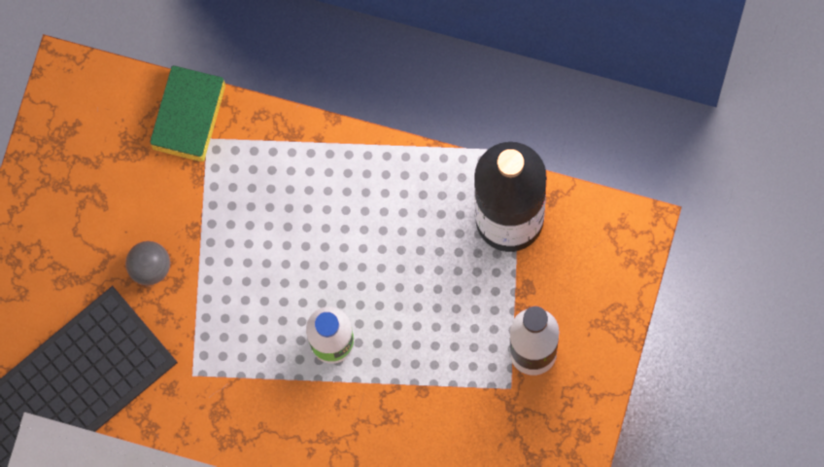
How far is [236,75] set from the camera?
184.67 inches

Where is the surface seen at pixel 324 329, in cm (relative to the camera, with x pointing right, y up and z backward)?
(-10.8, -11.8, -380.2)

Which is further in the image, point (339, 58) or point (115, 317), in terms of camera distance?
point (339, 58)

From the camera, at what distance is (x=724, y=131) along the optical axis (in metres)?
4.65

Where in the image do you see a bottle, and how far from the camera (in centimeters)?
[329, 335], 380.0 centimeters

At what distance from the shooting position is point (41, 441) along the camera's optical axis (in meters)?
3.35

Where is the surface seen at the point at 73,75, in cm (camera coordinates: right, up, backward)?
(-44.0, 20.5, -401.0)

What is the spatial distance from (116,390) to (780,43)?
130.4cm

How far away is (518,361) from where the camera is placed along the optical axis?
3.85 m

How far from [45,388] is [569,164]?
106.2 centimetres

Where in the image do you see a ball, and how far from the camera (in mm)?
(148, 263), 3898 mm

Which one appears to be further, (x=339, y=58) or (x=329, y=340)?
(x=339, y=58)

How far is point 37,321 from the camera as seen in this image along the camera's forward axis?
12.937 ft

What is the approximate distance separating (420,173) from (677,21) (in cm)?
52.4

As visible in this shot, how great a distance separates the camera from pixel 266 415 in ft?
12.83

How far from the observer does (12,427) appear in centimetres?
389.8

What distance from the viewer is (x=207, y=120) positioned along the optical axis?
395.8 cm

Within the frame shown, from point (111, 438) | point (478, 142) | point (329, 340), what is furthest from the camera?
point (478, 142)

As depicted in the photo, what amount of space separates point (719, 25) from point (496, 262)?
544 millimetres
